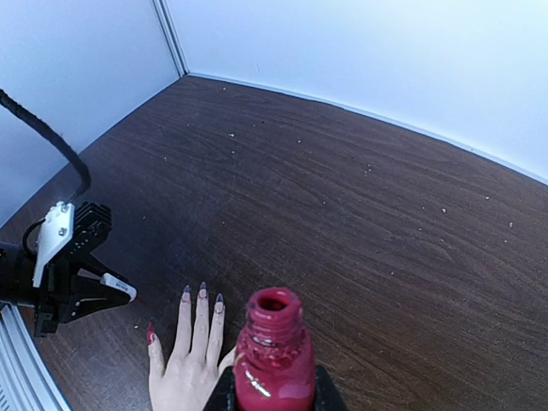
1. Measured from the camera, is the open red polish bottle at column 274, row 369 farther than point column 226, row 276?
No.
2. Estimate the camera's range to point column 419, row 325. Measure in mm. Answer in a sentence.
From the lens, point column 419, row 325 is about 327 mm away.
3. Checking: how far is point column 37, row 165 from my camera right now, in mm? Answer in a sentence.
Point column 37, row 165 has a depth from the camera of 653 mm.
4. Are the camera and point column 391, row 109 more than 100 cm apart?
No.
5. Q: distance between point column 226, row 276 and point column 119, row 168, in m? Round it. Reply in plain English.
Straight-line distance, point column 226, row 276 to point column 119, row 168: 0.38 m.
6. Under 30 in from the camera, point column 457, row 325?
Yes.
